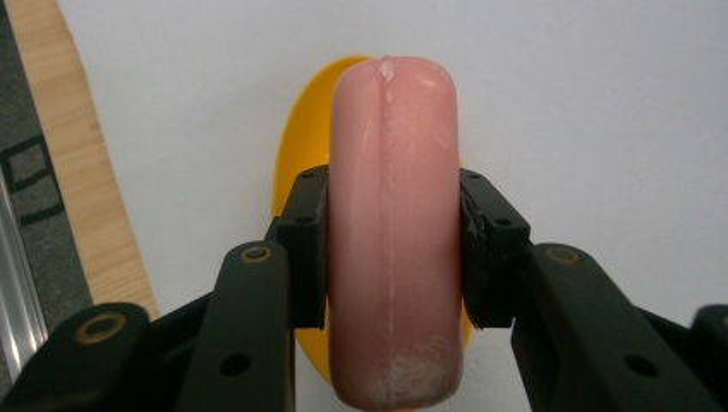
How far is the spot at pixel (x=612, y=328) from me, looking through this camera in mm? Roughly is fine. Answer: From where the picture was taken, the spot at pixel (x=612, y=328) is about 54 millimetres away.
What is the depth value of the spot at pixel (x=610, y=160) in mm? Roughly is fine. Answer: By my estimate, the spot at pixel (x=610, y=160) is 193 millimetres from the camera.
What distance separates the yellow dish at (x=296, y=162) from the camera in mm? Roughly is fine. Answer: Seen from the camera, the yellow dish at (x=296, y=162) lies at a depth of 143 millimetres.
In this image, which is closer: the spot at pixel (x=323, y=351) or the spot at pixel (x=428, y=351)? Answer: From the camera's viewpoint, the closer of the spot at pixel (x=323, y=351) and the spot at pixel (x=428, y=351) is the spot at pixel (x=428, y=351).
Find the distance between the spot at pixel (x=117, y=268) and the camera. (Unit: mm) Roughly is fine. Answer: The range from the camera to the spot at pixel (x=117, y=268) is 195 millimetres.
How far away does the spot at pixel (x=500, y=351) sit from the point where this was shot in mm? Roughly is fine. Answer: The spot at pixel (x=500, y=351) has a depth from the camera of 178 millimetres.
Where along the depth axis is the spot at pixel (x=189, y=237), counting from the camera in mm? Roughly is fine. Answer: The spot at pixel (x=189, y=237) has a depth from the camera of 189 millimetres.
